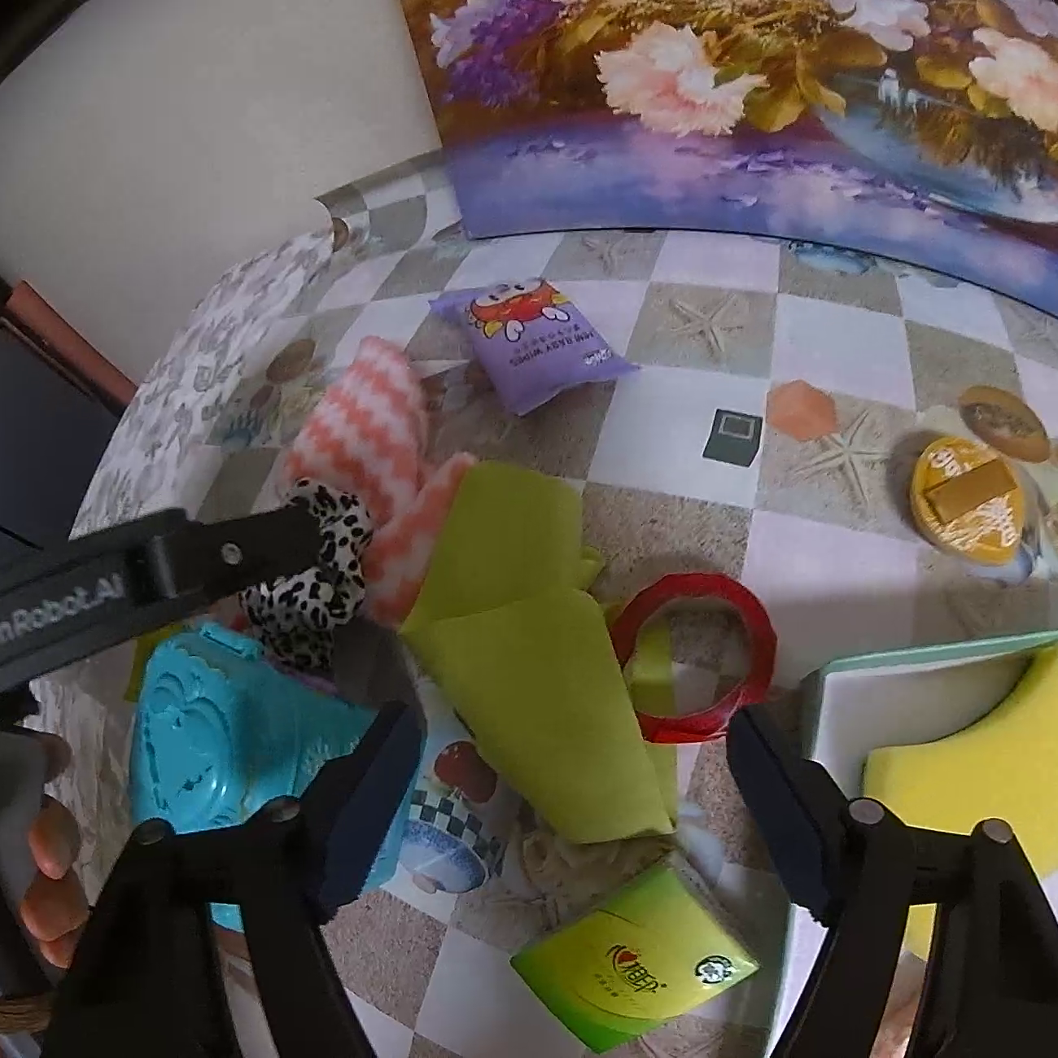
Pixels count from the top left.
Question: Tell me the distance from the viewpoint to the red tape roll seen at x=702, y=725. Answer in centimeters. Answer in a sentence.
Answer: In this image, the depth of the red tape roll seen at x=702, y=725 is roughly 14.0 centimeters.

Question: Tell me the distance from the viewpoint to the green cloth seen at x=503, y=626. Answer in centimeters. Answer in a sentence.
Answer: In this image, the depth of the green cloth seen at x=503, y=626 is roughly 15.2 centimeters.

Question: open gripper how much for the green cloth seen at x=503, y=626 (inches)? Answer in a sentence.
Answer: Width-wise, the green cloth seen at x=503, y=626 comes in at 2.1 inches.

